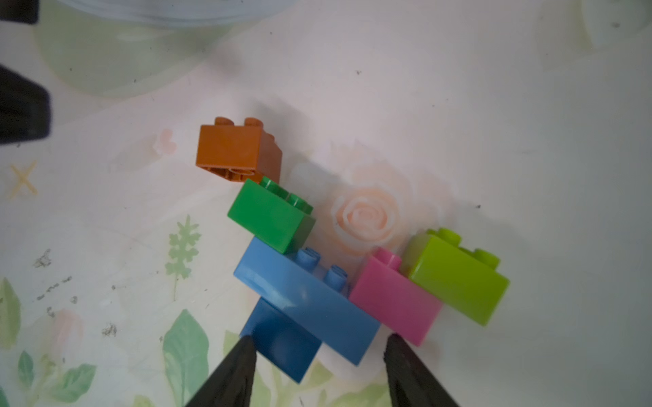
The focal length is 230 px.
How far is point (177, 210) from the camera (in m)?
0.15
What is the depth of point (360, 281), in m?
0.10
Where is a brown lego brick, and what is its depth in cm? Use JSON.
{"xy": [238, 151], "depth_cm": 11.2}
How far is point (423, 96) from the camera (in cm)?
13.0
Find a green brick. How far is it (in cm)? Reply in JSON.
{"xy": [453, 272], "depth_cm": 9.5}
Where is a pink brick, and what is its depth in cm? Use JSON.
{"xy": [385, 294], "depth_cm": 9.7}
